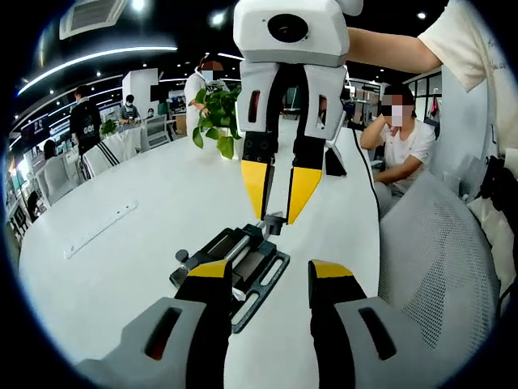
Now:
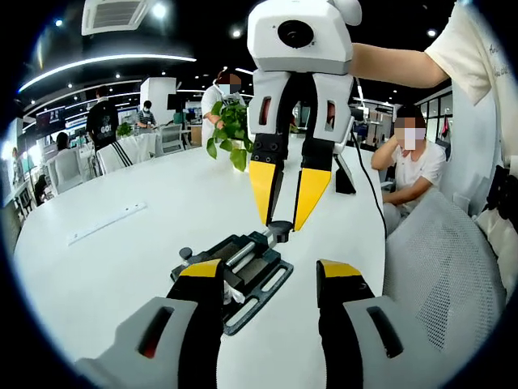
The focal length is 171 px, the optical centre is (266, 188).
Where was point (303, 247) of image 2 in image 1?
[298, 236]
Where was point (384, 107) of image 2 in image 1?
[371, 86]
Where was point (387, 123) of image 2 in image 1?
[374, 101]
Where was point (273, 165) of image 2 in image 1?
[265, 164]
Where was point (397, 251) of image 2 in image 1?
[391, 233]
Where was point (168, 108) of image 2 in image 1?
[151, 99]
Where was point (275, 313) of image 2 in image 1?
[276, 306]
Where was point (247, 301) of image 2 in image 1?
[248, 297]
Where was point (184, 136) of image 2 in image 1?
[169, 126]
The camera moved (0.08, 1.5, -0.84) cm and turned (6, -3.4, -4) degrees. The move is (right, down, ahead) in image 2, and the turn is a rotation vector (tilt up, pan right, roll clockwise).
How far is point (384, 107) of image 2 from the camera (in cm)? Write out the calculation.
In image 1: (371, 86)
Lens distortion: too large to triangulate
Estimated depth ≈ 417.4 cm
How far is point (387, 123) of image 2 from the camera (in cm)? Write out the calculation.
In image 1: (374, 101)
Lens distortion: too large to triangulate
Estimated depth ≈ 401.9 cm
